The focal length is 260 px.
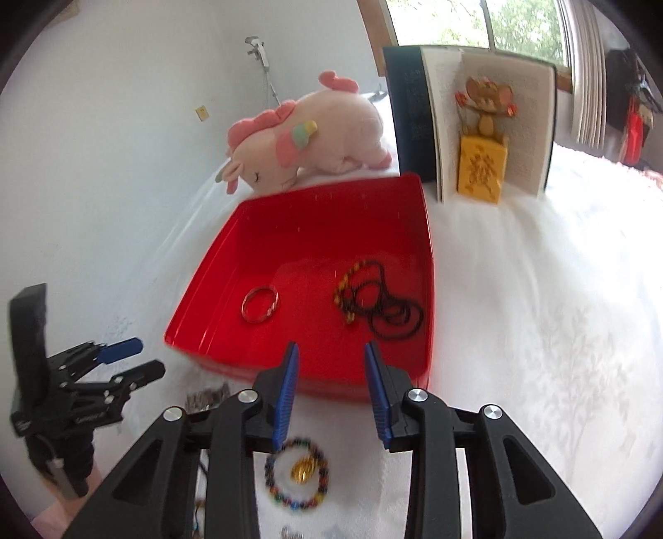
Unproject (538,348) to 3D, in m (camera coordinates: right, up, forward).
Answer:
(0.188, -0.059, 0.167)

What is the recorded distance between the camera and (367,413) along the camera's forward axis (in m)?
0.190

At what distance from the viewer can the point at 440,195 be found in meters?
0.311

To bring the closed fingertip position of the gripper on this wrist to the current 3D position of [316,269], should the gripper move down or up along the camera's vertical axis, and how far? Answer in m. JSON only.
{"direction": "up", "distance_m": 0.052}

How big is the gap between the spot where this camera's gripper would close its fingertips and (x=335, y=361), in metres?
0.107

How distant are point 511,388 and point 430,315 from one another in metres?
0.108

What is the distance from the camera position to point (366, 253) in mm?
300

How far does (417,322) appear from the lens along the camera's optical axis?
226 millimetres

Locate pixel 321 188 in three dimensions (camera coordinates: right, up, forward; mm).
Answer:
(-11, 118, 306)

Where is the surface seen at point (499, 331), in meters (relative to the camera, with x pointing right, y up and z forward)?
(0.155, -0.045, 0.192)

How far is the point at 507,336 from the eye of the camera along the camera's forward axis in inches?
7.36

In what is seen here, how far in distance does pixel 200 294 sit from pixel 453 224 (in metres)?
0.320

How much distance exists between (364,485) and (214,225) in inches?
19.50

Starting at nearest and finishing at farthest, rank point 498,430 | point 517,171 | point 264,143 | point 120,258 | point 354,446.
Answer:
point 498,430, point 354,446, point 517,171, point 264,143, point 120,258

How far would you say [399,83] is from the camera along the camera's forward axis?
0.766 ft

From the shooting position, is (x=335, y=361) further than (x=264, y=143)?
No

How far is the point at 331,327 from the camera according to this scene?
25.3cm

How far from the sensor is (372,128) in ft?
1.165

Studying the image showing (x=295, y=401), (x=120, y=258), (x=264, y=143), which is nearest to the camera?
(x=295, y=401)

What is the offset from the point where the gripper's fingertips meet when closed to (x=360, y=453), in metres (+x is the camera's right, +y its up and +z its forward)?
(0.023, -0.100, 0.041)

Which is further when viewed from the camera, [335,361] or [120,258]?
[120,258]

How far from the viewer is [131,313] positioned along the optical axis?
0.396 metres

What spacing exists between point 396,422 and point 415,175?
0.257 meters

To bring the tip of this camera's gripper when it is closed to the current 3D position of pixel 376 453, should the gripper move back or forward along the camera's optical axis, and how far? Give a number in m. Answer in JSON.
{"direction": "forward", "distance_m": 0.037}

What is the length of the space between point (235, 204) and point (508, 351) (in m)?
0.529

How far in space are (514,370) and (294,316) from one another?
8.92 inches
